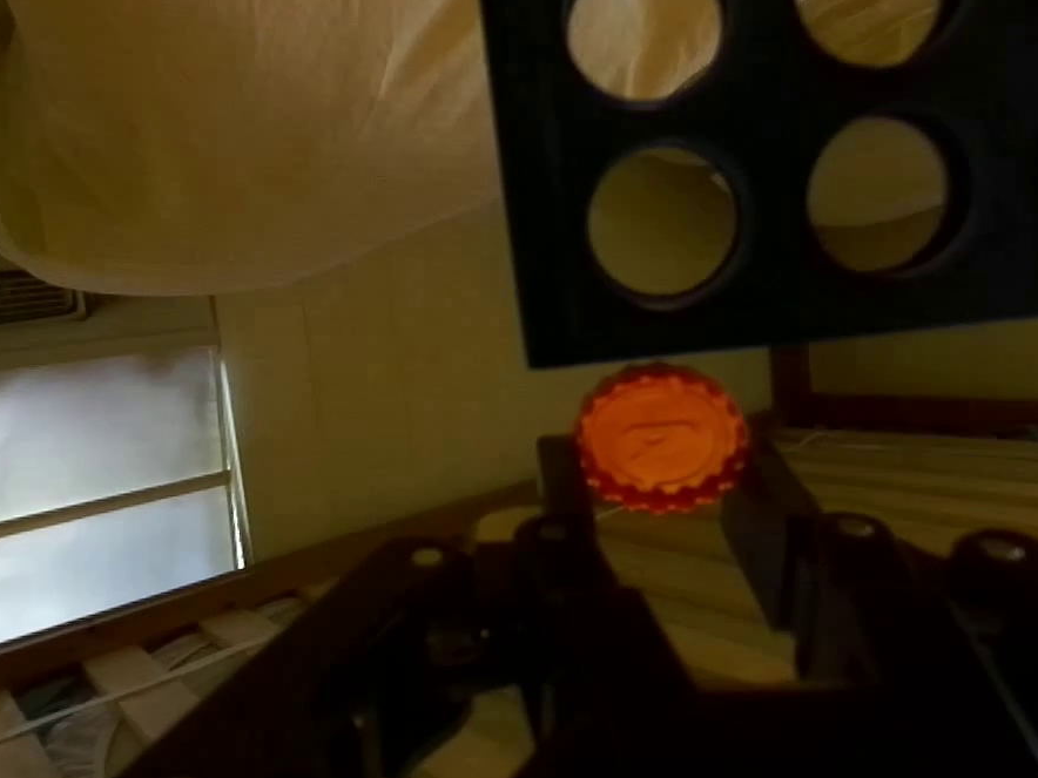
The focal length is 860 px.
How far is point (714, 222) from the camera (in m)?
1.860
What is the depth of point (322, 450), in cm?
140.8
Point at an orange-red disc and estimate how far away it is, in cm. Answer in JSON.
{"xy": [664, 433], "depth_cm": 14.9}
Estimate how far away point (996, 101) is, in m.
0.128
